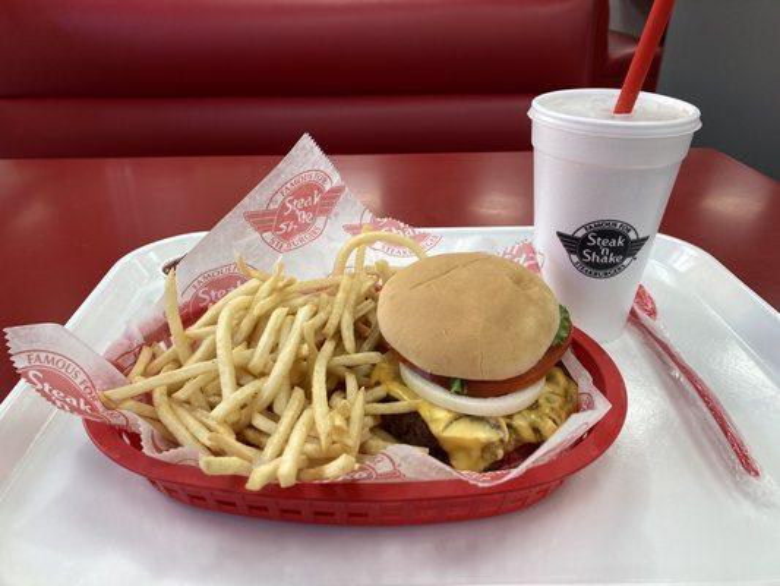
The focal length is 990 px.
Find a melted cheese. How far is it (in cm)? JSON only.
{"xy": [488, 431], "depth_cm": 44.3}
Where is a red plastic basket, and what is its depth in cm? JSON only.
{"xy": [369, 492], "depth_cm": 41.8}
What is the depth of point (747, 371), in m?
0.531
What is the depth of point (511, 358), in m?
0.446
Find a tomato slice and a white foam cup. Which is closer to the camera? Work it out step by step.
Tomato slice: pixel (510, 381), depth ≈ 45.2 cm
White foam cup: pixel (602, 195), depth ≈ 51.2 cm
Compare the depths: 45.2 < 51.2
Closer to the camera: tomato slice
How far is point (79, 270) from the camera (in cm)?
64.1
